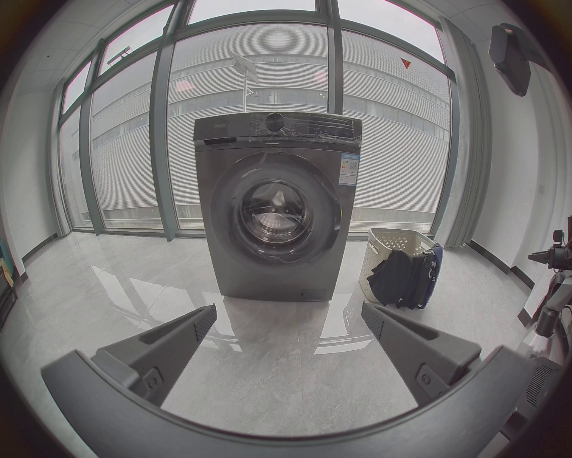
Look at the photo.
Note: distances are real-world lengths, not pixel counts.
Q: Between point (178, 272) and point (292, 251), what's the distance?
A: Roughly 84.4 cm in a straight line.
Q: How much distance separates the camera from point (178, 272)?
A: Around 91.1 cm.
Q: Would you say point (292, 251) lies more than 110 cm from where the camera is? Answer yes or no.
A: no
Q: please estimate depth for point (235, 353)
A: Approximately 49.6 cm.
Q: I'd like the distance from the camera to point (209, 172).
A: I'd estimate 49.9 cm.
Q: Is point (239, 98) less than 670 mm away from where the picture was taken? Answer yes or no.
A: no
